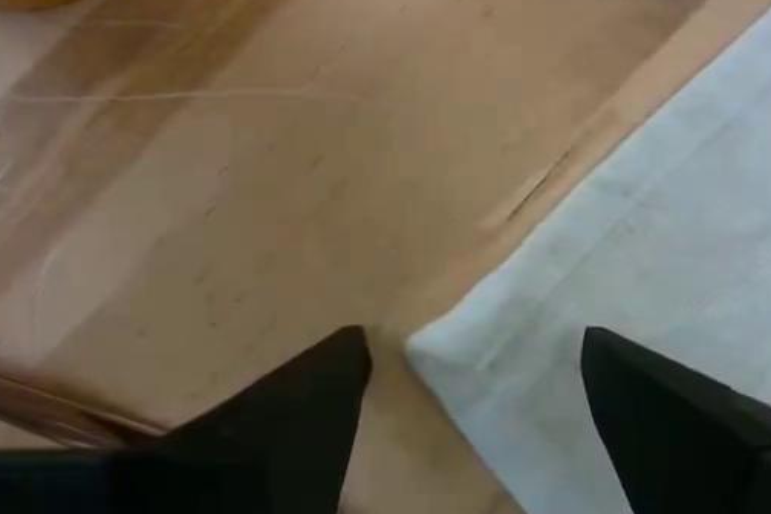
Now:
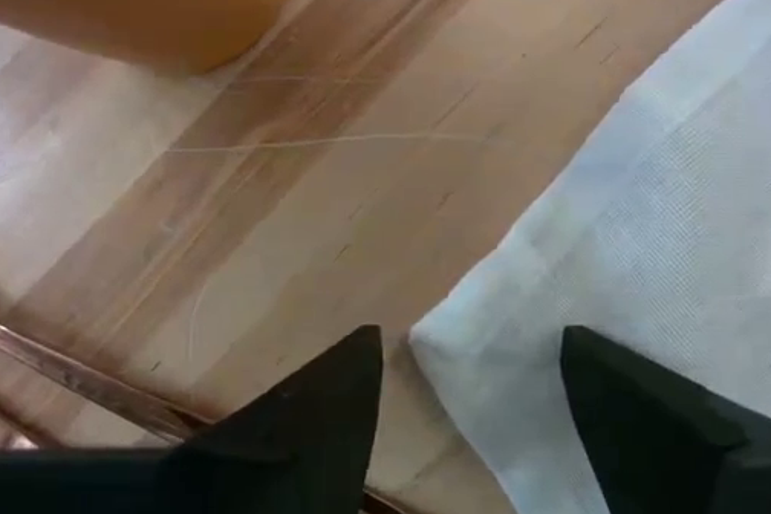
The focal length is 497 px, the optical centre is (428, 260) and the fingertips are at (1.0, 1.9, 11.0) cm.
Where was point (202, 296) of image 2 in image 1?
[48, 264]
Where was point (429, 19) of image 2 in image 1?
out of view
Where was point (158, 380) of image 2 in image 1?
out of view
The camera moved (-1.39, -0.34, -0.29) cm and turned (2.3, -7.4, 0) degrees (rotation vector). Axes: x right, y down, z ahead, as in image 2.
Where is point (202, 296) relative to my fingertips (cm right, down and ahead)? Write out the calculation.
Same point in image 1: (48, 264)
Lens distortion: small
Corrected for the turn = (48, 264) rotated by (-2.3, 7.4, 0) degrees = (141, 283)
Parallax in x = 141 − 202 = -61 px
Pixels from centre = 141 − 428 = -287 px
Depth = (focal length × move right − pixels from centre × move ahead) ÷ parallax = (497 × (-1.39) − (-287) × (-0.29)) ÷ (-61) = (-690.83 − 83.23) ÷ (-61) = -774.06 ÷ (-61) = 12.7 cm
Right of the camera = (x − centre x) × depth ÷ focal length = (202 − 428) × 12.7 ÷ 497 = -5.8 cm
Down from the camera = (y − centre y) × depth ÷ focal length = (296 − 260) × 12.7 ÷ 497 = 0.9 cm
Offset = (right, down, depth) − fingertips = (-5.8, 0.9, 12.7) − (1.0, 1.9, 11.0) = (-6.8, -1.0, 1.7) cm
Between the fingers? no
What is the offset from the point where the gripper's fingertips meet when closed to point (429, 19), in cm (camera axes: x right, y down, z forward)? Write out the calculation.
Same point in image 1: out of view, so can't triangulate
Estimated depth ≈ 11.6 cm
Right of the camera = (x − centre x) × depth ÷ focal length = (429 − 428) × 11.6 ÷ 497 = 0.0 cm
Down from the camera = (y − centre y) × depth ÷ focal length = (19 − 260) × 11.6 ÷ 497 = -5.6 cm
Offset = (right, down, depth) − fingertips = (0.0, -5.6, 11.6) − (1.0, 1.9, 11.0) = (-1.0, -7.5, 0.6) cm
Between the fingers? no
